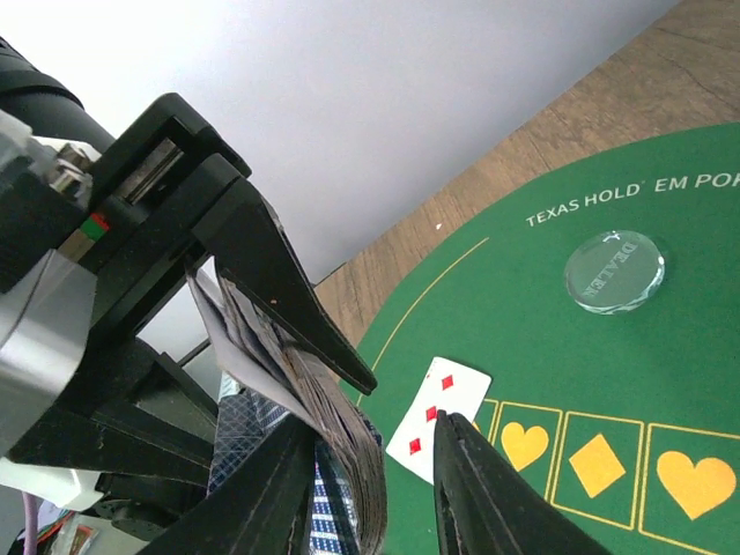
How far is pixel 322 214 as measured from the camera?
59.2cm

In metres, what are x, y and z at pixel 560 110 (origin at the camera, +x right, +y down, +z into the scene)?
(0.185, -0.161, 0.431)

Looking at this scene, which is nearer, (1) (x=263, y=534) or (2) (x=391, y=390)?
(1) (x=263, y=534)

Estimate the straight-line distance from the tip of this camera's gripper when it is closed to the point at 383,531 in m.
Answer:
0.024

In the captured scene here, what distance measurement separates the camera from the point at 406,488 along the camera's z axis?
32.7cm

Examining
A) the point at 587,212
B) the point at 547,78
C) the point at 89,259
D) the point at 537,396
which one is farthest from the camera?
the point at 547,78

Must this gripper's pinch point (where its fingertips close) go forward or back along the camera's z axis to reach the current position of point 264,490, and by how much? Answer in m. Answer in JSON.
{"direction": "back", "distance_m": 0.032}

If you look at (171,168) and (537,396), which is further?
(537,396)

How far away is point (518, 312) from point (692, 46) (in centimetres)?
26.2

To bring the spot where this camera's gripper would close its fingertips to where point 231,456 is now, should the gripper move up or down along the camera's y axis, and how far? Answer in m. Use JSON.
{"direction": "down", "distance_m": 0.018}

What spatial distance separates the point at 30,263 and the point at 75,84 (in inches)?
19.55

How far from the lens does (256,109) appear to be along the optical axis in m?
0.492

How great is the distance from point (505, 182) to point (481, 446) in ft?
1.280

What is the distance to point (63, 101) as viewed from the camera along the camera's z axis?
0.434 ft

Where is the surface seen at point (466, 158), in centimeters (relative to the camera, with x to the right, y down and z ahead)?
(12.2, -14.6, 55.6)

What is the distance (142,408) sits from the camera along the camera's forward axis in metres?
0.129

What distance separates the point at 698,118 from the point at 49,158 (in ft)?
1.306

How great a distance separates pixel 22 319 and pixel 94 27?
0.484 meters

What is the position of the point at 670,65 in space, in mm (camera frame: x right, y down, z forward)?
(249, -175, 368)

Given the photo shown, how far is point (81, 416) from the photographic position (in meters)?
0.116

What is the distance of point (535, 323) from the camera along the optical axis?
0.325 meters

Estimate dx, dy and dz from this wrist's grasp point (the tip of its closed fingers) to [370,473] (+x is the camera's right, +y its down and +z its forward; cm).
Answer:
(-0.1, 0.8, 0.2)

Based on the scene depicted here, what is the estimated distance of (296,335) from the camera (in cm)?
13.3

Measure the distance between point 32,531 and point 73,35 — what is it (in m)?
0.424

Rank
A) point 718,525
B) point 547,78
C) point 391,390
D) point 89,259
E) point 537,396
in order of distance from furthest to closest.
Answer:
point 547,78, point 391,390, point 537,396, point 718,525, point 89,259

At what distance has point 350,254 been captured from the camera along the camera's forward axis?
64.1 centimetres

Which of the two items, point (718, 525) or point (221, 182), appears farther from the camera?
point (718, 525)
